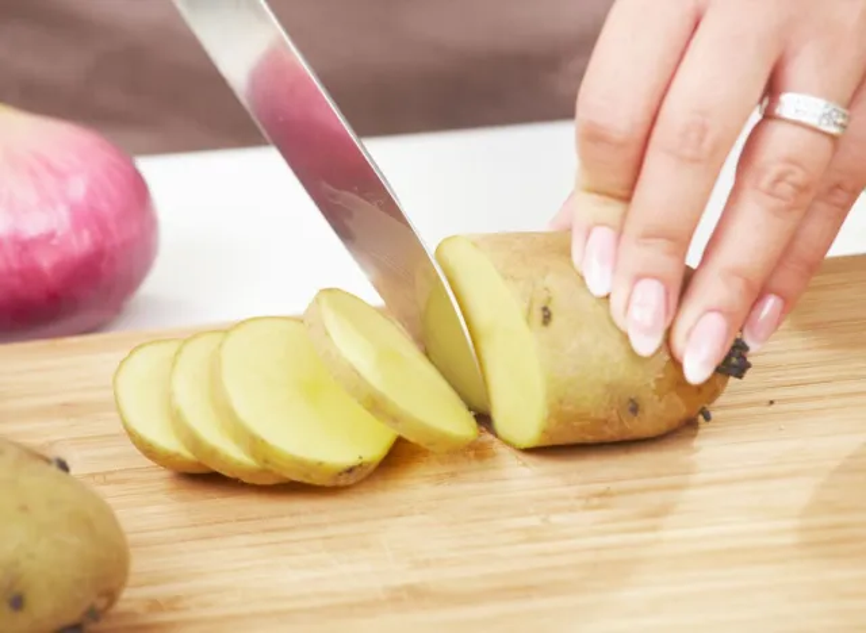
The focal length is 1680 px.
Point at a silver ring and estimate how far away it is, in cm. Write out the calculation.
Location: (807, 112)
Edge pixels: (762, 102), (847, 122)
Apparent size = sqrt((847 - 762)**2 + (122 - 102)**2) = 87 px
Actual size ~ 1.9 cm
Depth = focal length * actual size / apparent size = 1680 * 1.9 / 87 = 36.7 cm
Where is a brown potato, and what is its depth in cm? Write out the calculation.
Location: (559, 349)
Edge pixels: (440, 244), (665, 433)
Apparent size = sqrt((665 - 440)**2 + (433 - 244)**2) = 294 px
Actual size ~ 6.7 cm
Depth = focal length * actual size / apparent size = 1680 * 6.7 / 294 = 38.3 cm
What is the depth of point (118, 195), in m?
0.450
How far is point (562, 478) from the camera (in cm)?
38.1
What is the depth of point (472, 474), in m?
0.383
